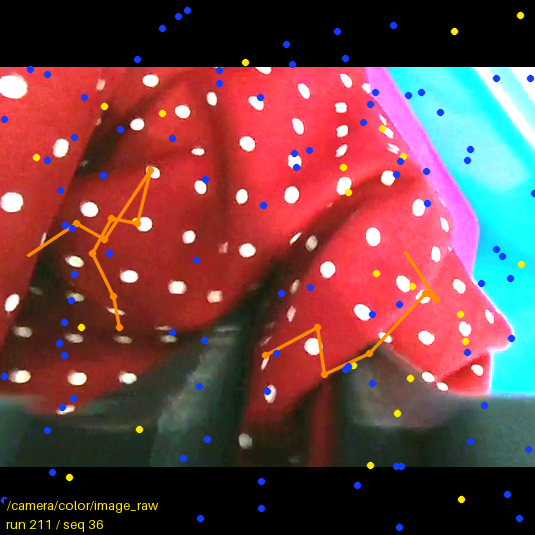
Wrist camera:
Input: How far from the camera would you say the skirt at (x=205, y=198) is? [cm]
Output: 12.0 cm
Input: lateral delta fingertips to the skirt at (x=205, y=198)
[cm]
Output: 2.0 cm left
